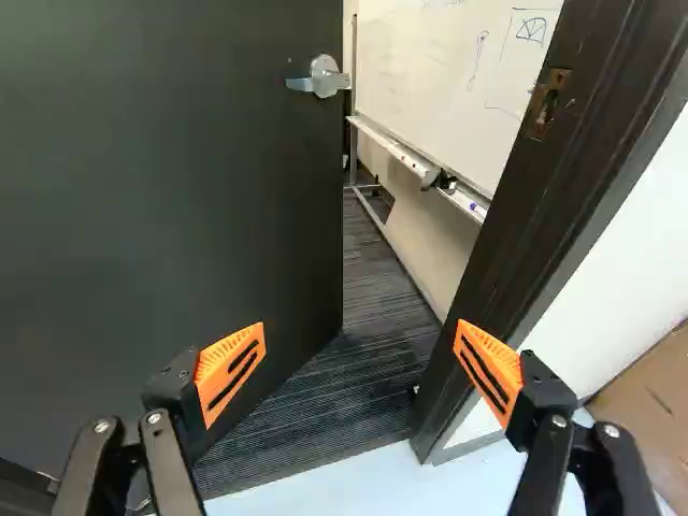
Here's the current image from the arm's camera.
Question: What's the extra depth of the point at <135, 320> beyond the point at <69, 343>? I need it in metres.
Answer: 0.078

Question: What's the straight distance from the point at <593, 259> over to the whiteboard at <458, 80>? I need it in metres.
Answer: 0.800

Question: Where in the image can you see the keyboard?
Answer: Not found.

